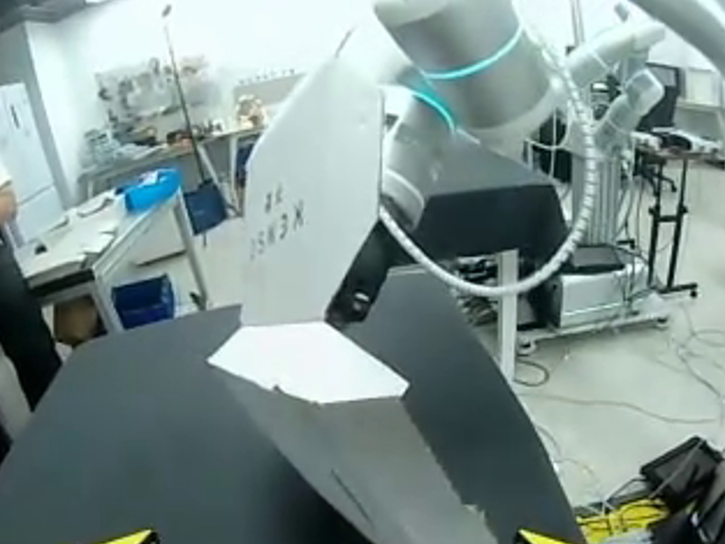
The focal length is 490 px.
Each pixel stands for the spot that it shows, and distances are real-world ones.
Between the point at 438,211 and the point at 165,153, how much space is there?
11.950ft

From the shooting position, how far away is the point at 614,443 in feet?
4.314

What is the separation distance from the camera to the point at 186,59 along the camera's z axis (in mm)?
4249

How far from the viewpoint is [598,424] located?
1.402 meters

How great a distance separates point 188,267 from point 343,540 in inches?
128.47

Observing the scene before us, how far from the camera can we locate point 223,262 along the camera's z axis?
3.259 meters

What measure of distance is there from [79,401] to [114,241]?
99.2 cm

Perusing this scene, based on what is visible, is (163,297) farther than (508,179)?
Yes

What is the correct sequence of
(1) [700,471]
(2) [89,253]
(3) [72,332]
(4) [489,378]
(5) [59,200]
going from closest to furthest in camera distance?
(4) [489,378], (1) [700,471], (2) [89,253], (3) [72,332], (5) [59,200]

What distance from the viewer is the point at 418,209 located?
437 millimetres

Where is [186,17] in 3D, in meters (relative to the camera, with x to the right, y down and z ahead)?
(-1.632, -2.596, 4.113)

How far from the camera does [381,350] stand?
646 millimetres

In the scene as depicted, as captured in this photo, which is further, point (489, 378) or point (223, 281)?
point (223, 281)

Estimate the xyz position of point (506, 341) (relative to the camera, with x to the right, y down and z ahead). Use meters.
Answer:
(0.460, 0.210, 1.503)

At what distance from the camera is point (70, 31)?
3.926m

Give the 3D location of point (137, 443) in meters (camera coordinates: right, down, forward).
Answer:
(-0.283, 0.206, 0.537)

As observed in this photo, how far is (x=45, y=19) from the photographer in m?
3.622

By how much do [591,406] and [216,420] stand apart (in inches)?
53.59

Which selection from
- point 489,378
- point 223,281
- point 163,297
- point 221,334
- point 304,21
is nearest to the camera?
point 489,378

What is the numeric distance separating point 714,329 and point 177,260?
3.508 metres

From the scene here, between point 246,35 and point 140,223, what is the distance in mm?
3308

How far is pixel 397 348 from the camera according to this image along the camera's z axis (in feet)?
2.116

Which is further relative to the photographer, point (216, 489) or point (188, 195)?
point (188, 195)
